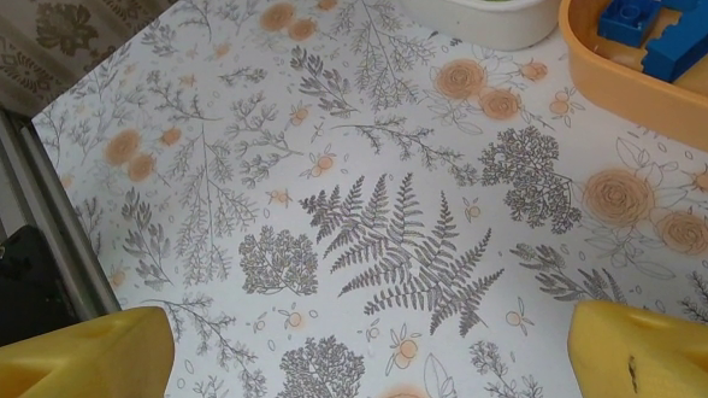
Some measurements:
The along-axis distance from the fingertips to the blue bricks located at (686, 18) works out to 24.7 cm.
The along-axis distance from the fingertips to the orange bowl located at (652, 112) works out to 19.9 cm.
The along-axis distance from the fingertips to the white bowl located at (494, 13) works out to 27.5 cm.
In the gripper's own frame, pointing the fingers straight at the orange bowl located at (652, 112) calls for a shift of 17.8 cm to the right and 3.1 cm down.
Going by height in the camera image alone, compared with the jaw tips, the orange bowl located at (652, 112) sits higher.
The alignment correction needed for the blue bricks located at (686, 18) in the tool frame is 21.7 cm to the right and 1.8 cm up.
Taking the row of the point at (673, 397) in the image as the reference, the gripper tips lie above it.
